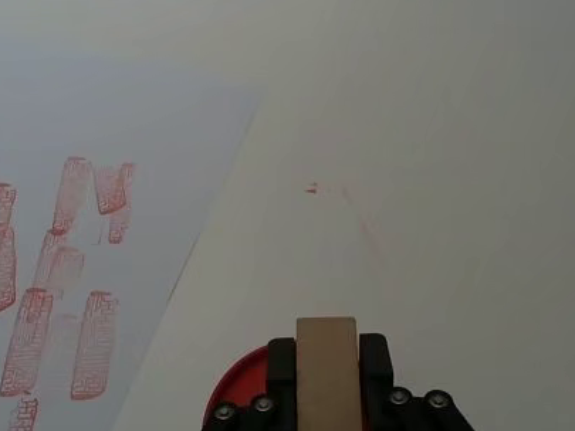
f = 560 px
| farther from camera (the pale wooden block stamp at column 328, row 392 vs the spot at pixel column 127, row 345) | The spot at pixel column 127, row 345. |
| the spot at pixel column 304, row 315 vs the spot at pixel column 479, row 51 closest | The spot at pixel column 304, row 315. |
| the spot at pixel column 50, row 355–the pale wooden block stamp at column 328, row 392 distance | 4.7 inches. |
